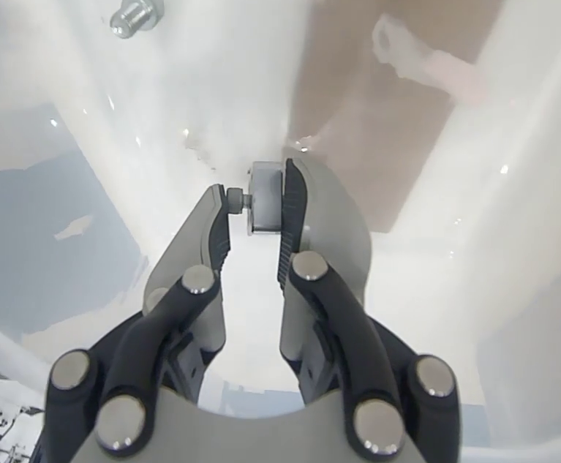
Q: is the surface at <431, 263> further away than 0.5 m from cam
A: no
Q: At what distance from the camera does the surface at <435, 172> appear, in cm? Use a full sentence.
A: In this image, the depth of the surface at <435, 172> is roughly 16.4 cm.
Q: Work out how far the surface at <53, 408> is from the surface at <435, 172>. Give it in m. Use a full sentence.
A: The segment joining the surface at <53, 408> and the surface at <435, 172> has a length of 0.163 m.
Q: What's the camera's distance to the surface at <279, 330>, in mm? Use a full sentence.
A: From the lens, the surface at <279, 330> is about 314 mm away.
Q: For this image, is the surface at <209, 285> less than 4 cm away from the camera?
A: no
